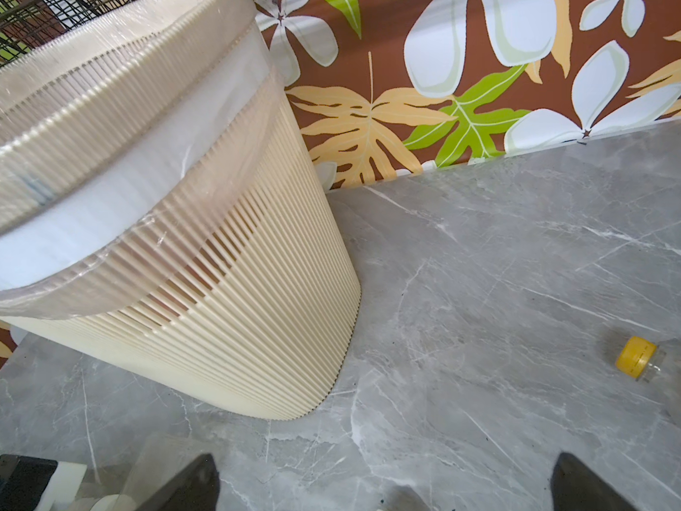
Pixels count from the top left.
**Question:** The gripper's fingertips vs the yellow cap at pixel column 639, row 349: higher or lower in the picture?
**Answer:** Lower.

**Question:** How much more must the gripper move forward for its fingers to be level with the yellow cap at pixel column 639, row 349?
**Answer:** About 6.0 inches.

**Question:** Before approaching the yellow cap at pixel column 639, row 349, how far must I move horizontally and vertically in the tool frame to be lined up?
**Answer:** 8.0 inches to the right / 2.9 inches down.

